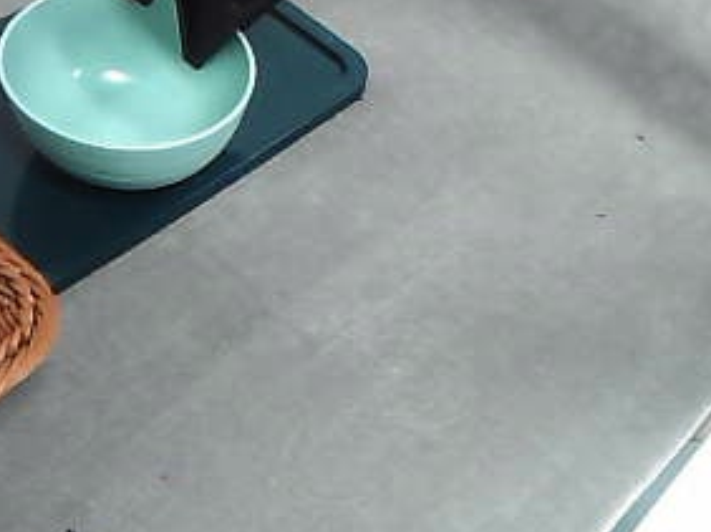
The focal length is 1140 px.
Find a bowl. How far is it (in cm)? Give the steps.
Location: (122, 86)
Opposite edges: (14, 16), (226, 147)
Apparent size = sqrt((226 - 14)^2 + (147 - 16)^2) = 249 px
True size: about 11.9 cm
Depth = focal length * true size / apparent size = 1140 * 11.9 / 249 = 54.5 cm
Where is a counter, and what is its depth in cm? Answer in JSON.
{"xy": [555, 175], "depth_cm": 63.1}
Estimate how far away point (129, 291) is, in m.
0.53
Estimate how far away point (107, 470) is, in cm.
47.3
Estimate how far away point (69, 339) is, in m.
0.51
